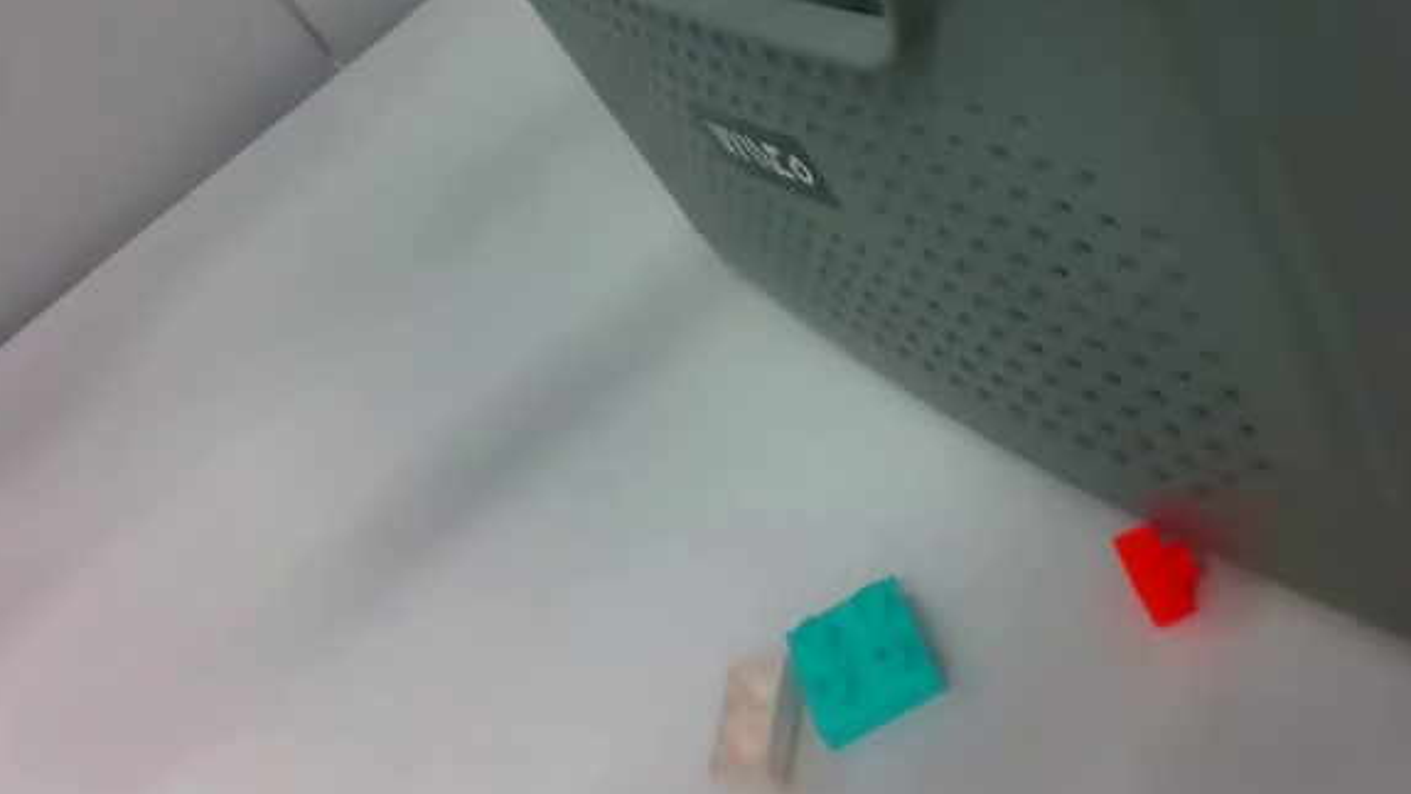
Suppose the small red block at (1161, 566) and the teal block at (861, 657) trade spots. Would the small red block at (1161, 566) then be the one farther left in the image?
yes
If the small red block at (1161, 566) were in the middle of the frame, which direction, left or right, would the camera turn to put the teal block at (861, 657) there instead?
left
